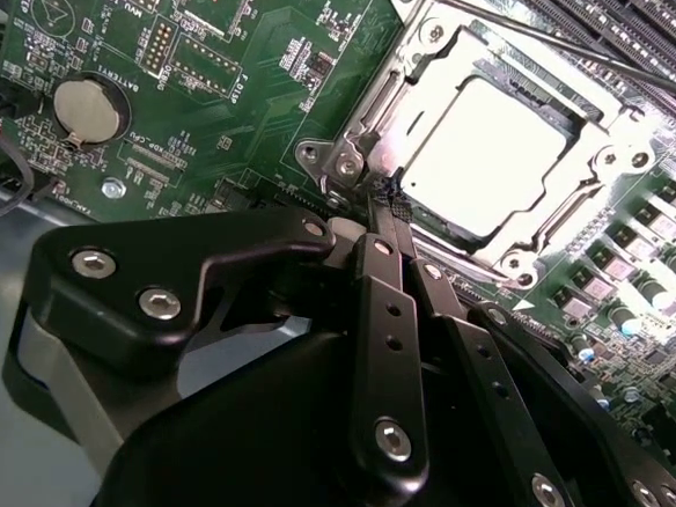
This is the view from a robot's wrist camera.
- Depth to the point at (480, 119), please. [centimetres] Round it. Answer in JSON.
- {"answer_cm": 14}
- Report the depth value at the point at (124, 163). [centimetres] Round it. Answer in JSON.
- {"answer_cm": 16}
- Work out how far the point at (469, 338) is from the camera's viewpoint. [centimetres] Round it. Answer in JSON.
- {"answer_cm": 10}
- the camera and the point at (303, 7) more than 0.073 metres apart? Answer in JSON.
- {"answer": true}
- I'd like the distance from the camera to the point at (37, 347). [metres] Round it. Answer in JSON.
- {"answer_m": 0.07}
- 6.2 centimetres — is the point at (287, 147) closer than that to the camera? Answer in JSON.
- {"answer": false}
